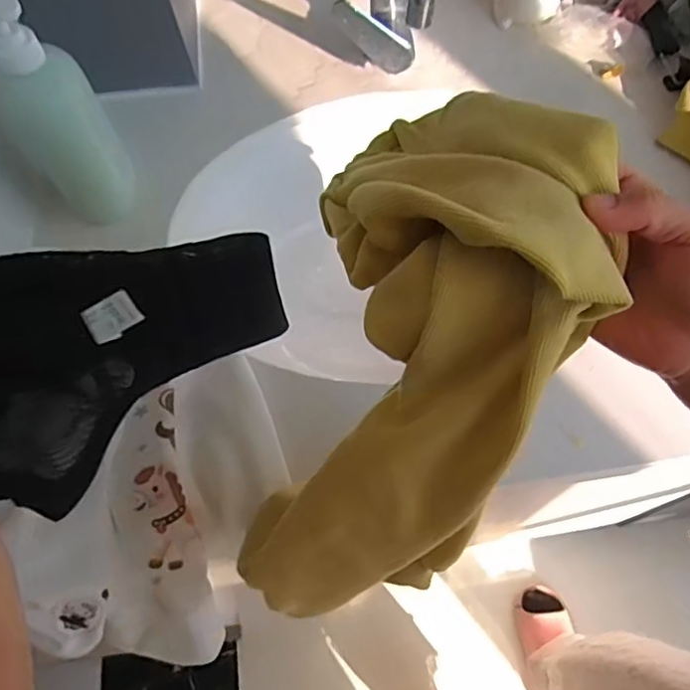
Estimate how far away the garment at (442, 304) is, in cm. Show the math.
Endpoints: (462, 93), (347, 603)
True span ≈ 29.5 cm
Span in the image = sqrt((462 - 347)^2 + (603 - 93)^2) = 523 px
Focal length ≈ 590 px
Depth = focal length * true span / span in the image = 590 * 29.5 / 523 = 33.3 cm
